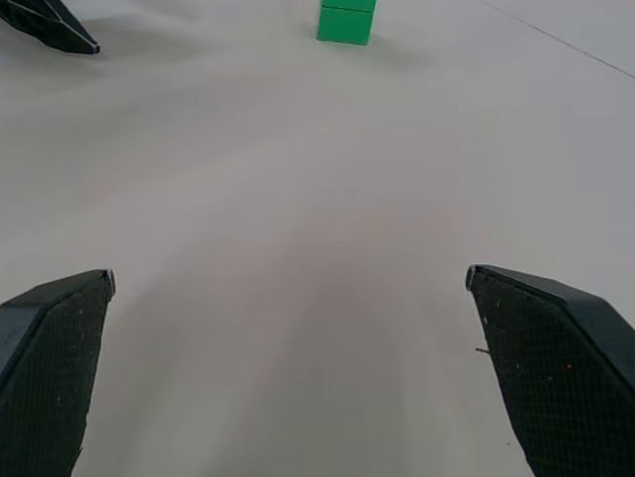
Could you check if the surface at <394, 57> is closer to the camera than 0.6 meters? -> Yes
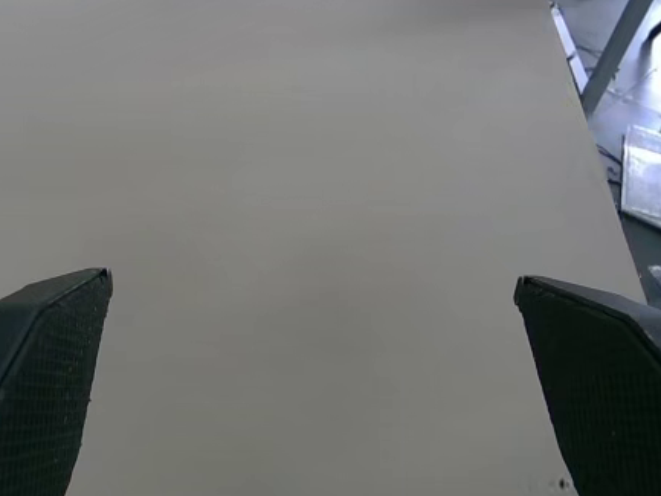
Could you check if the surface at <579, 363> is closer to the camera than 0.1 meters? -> Yes
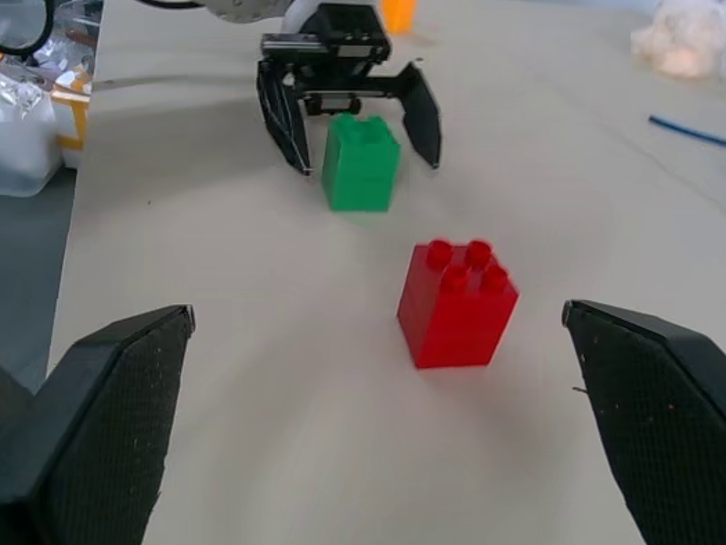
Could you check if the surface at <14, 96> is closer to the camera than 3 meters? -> Yes
